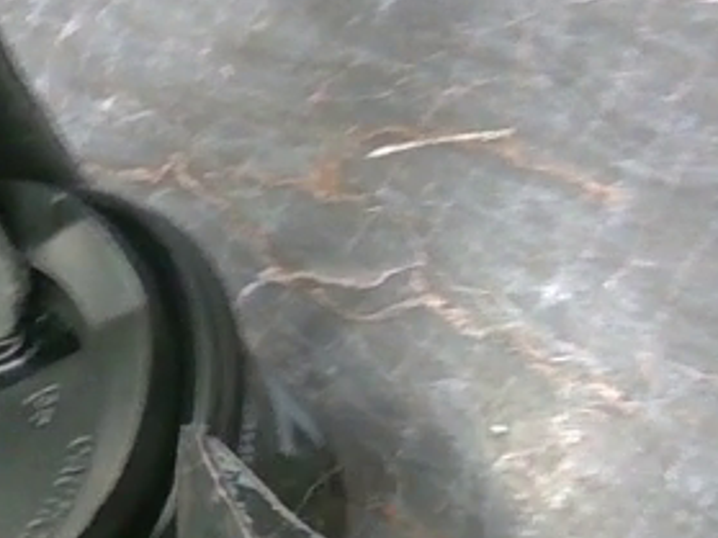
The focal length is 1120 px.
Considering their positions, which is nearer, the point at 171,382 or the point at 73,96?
the point at 171,382

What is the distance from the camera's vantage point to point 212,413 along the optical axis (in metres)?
0.172

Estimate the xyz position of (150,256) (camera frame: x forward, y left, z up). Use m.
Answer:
(0.182, 0.035, 0.002)

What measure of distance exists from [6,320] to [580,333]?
127 millimetres

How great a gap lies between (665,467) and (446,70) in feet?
0.354

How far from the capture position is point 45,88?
1.109 feet

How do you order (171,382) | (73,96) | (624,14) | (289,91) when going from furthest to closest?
(73,96)
(289,91)
(624,14)
(171,382)

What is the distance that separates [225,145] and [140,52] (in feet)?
0.158

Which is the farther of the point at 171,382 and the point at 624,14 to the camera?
the point at 624,14

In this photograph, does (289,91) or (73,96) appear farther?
(73,96)

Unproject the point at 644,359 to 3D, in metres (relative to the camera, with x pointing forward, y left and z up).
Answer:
(0.246, -0.056, -0.019)

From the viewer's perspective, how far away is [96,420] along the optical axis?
167 mm

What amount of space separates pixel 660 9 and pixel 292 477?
0.435ft

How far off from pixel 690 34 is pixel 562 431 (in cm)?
9.2

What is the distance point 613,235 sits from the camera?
10.15 inches

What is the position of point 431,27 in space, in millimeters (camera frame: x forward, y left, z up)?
(294, -16, 60)

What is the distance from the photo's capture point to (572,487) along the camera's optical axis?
24.2 cm

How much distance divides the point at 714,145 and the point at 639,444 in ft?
0.214

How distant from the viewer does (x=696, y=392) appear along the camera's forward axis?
0.240 meters

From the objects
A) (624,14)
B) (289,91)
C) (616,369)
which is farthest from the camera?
(289,91)

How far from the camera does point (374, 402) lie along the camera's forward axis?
0.263 m

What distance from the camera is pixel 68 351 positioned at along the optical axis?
0.579 ft

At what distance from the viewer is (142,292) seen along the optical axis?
0.173 metres
